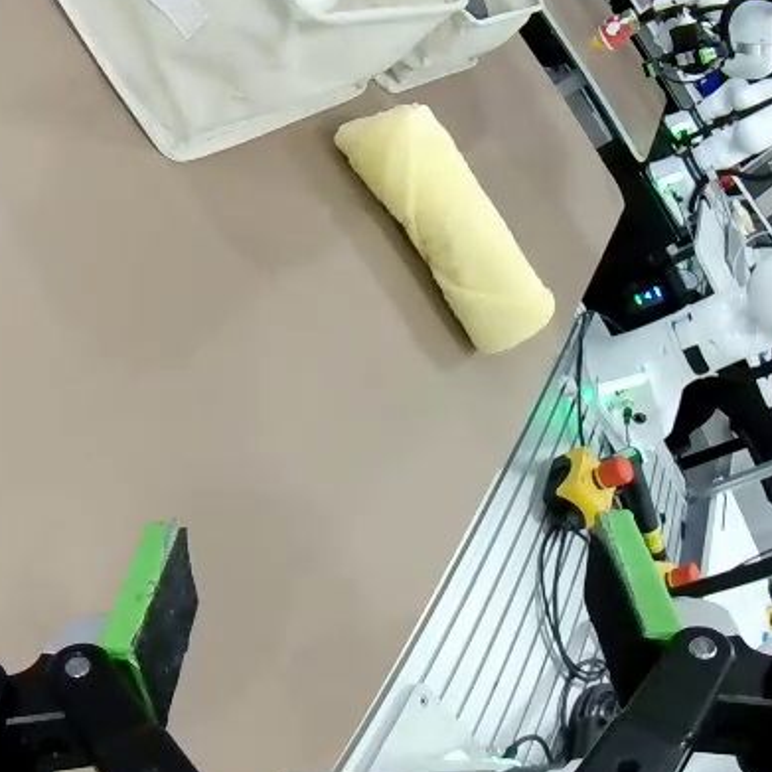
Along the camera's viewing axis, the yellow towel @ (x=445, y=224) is 21.7 inches out.
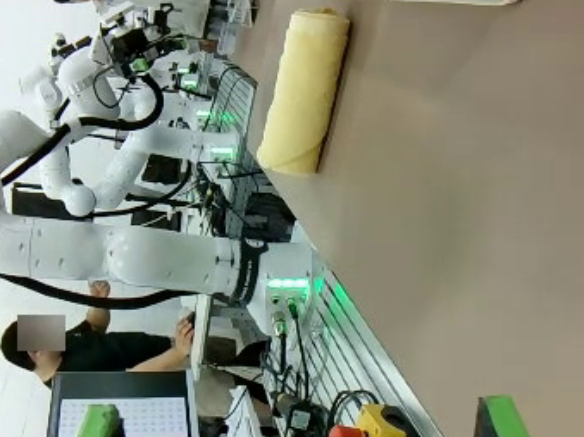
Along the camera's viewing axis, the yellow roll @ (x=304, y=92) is 30.1 inches out.
